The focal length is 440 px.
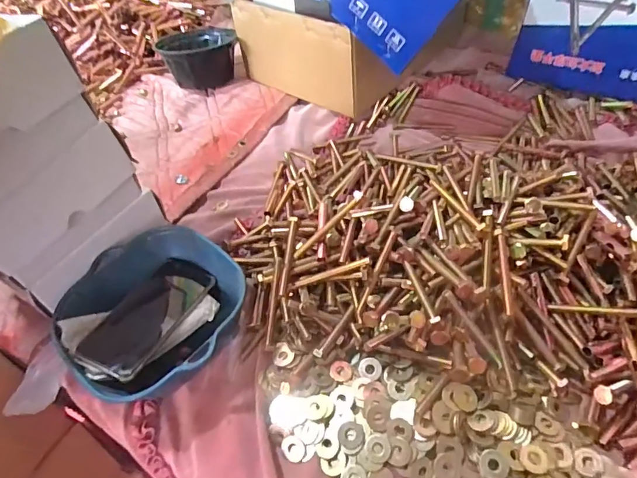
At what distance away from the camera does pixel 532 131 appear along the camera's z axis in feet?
2.333

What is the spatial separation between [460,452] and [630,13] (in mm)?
676

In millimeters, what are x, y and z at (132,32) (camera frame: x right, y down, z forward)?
(-403, -449, 953)

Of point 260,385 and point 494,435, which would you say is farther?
point 260,385

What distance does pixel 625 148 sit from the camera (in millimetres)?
655

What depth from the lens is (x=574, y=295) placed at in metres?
0.490

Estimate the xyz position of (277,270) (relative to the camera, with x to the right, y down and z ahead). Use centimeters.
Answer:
(-4.5, 3.5, 48.9)

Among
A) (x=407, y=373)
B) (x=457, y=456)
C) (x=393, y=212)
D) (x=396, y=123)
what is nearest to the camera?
(x=457, y=456)

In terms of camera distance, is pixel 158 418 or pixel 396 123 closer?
pixel 158 418

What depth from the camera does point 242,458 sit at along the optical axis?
1.412ft

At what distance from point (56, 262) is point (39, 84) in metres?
0.181

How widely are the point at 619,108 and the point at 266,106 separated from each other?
0.602 m

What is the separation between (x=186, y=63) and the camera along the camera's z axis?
32.04 inches

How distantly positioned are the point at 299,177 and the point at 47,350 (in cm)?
39.3

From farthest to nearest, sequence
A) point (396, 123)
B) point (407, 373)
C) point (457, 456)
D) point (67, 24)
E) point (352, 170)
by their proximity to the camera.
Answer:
1. point (67, 24)
2. point (396, 123)
3. point (352, 170)
4. point (407, 373)
5. point (457, 456)

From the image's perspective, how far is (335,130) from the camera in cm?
76.1

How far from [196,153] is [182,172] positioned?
0.048m

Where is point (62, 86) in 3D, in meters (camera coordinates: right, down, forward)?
(-0.244, -0.145, 0.419)

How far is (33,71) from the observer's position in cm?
39.1

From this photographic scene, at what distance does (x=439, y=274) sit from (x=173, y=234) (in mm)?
312

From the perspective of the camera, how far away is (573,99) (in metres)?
0.764

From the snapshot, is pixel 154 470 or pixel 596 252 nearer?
pixel 154 470

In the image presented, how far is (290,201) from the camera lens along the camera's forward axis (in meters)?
0.643
